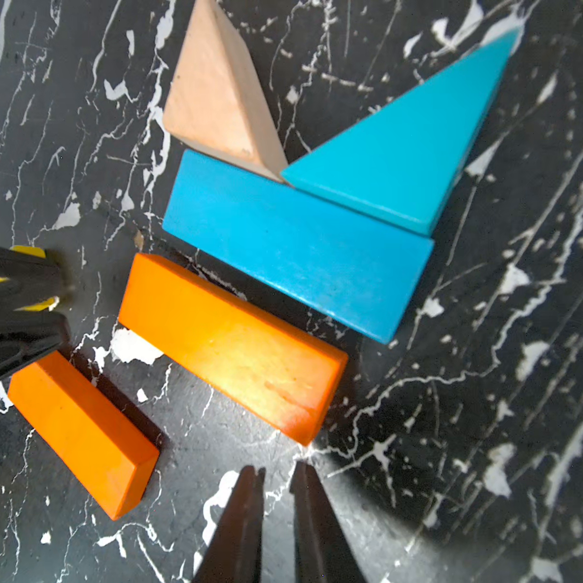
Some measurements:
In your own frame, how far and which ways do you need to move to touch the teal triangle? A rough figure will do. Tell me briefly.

The move is 2 centimeters to the right, 8 centimeters up and 2 centimeters forward.

